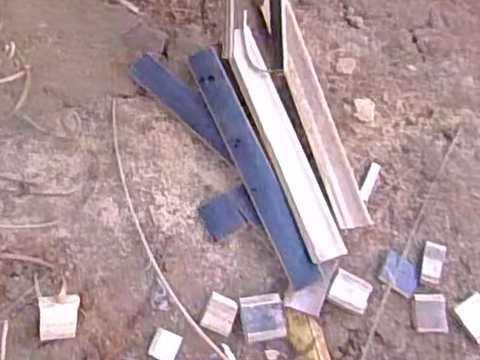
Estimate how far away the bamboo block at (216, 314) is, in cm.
45.6
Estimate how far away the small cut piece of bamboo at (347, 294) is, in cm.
45.3
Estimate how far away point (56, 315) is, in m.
0.45
